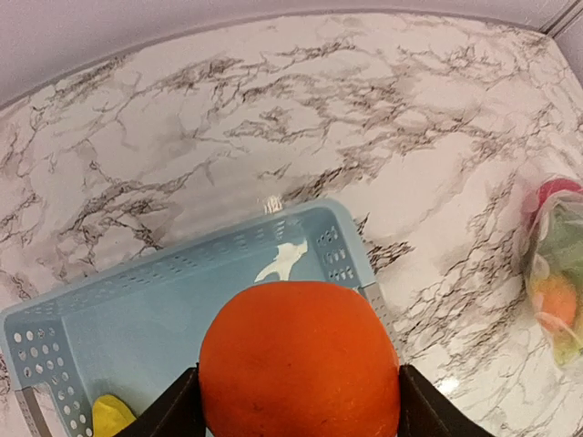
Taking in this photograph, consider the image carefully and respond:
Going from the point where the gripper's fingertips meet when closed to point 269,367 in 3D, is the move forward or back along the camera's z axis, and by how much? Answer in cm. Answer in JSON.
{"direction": "back", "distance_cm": 2.0}

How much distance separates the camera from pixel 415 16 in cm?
36.8

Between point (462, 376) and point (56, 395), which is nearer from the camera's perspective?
point (56, 395)

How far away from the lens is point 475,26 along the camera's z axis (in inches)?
15.15

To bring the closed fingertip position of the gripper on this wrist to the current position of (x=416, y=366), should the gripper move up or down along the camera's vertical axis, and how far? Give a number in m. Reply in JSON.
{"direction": "down", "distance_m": 0.087}

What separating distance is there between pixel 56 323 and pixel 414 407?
1.025 feet

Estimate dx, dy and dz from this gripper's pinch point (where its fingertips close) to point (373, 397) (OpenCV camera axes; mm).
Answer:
(20, -7, -21)

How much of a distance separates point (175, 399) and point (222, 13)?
415mm

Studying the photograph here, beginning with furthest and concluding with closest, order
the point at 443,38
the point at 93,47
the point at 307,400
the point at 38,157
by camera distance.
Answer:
1. the point at 443,38
2. the point at 93,47
3. the point at 38,157
4. the point at 307,400

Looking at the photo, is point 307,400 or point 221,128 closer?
point 307,400

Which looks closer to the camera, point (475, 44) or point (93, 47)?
point (93, 47)

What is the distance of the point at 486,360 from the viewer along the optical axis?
0.275 m

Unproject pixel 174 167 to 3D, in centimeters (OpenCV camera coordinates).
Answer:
(-12.1, -5.7, 28.3)

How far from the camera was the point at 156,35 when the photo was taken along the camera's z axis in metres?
0.319

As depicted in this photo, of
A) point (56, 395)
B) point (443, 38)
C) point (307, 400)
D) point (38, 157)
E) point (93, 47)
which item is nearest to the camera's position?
point (307, 400)

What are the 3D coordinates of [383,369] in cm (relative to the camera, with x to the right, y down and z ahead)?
(2.5, 4.1, 7.9)

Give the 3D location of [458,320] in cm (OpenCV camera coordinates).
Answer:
(16.9, 10.0, 28.1)

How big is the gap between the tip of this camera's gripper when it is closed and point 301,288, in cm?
3.3

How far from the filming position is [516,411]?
26.5 centimetres

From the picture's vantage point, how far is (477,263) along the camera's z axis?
29.6 centimetres

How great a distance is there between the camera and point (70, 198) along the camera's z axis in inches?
10.44

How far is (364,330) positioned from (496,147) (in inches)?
14.49

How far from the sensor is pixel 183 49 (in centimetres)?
31.4

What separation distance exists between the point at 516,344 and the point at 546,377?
0.088m

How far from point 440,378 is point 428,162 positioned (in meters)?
0.231

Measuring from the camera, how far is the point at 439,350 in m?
0.273

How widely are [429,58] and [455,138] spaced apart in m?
0.125
